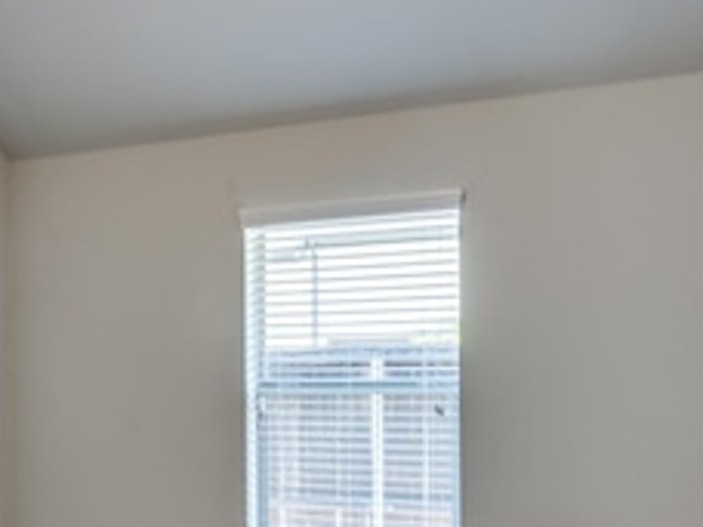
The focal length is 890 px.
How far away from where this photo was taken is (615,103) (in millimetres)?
3377

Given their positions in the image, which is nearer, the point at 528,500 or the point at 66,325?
the point at 528,500

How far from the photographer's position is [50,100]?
12.4 ft

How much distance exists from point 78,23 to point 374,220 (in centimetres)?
137

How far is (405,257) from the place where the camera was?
11.6 feet

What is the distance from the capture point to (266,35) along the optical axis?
3405 mm

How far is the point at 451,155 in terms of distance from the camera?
11.5 ft

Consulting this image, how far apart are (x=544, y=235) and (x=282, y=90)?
44.6 inches

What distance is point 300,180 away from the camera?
3.69 meters

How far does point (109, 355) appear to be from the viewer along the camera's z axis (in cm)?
384

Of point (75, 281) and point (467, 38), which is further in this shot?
point (75, 281)

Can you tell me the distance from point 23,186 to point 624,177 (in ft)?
8.41

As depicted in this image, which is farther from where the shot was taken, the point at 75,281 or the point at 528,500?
the point at 75,281

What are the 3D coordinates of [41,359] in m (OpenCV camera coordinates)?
(-1.43, 0.44, 3.94)

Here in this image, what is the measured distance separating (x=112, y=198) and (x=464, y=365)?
5.59ft

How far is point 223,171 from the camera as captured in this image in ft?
12.5

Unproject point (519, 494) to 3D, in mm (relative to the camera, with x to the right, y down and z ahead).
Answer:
(590, 848, 3283)

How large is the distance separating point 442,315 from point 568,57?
3.23 feet

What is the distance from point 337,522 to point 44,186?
6.62 feet

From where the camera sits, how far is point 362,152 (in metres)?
3.62

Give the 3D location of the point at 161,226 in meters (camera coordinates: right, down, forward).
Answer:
(-0.84, -0.15, 3.85)
